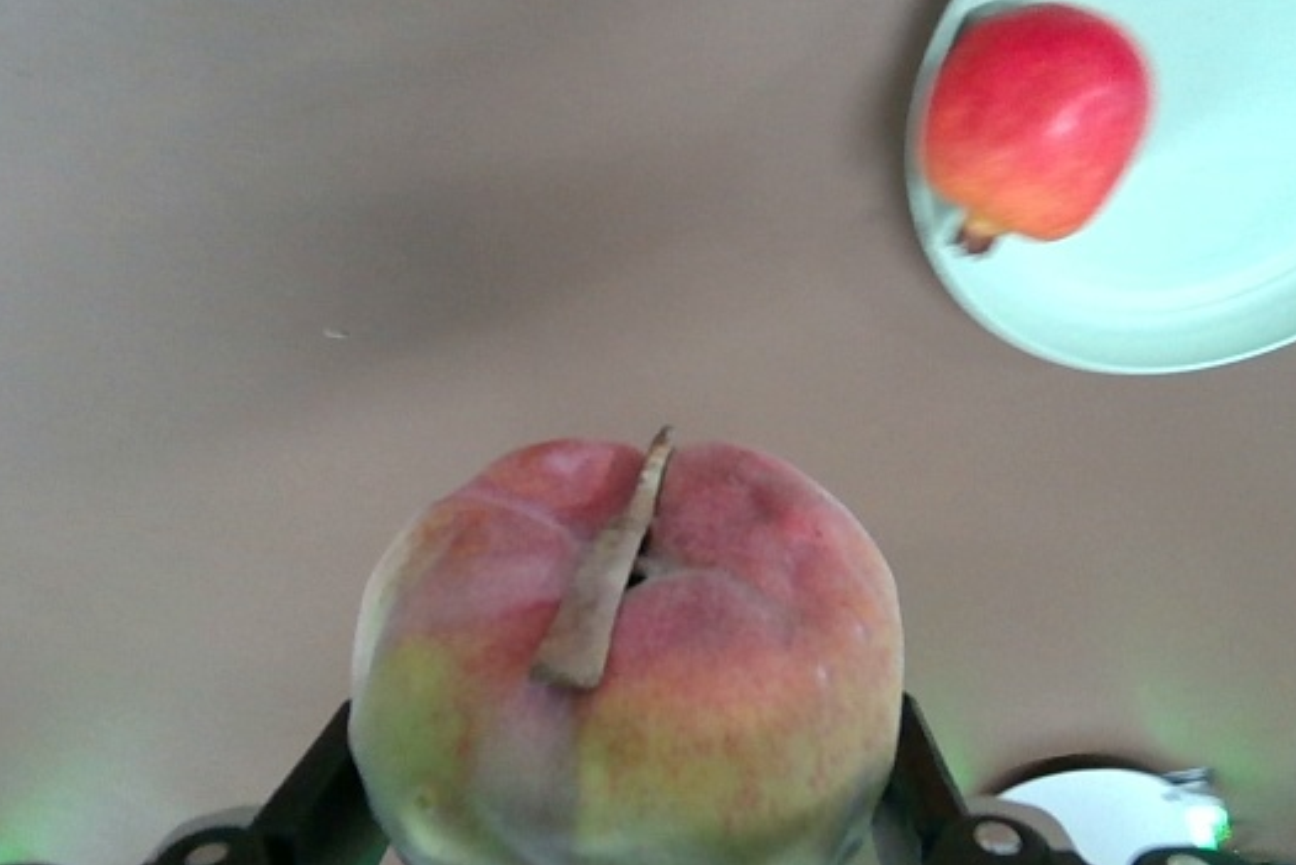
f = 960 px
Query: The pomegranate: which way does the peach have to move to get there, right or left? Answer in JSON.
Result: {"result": "right"}
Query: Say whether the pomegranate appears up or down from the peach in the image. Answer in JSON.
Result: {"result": "up"}
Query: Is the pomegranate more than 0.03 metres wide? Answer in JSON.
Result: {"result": true}
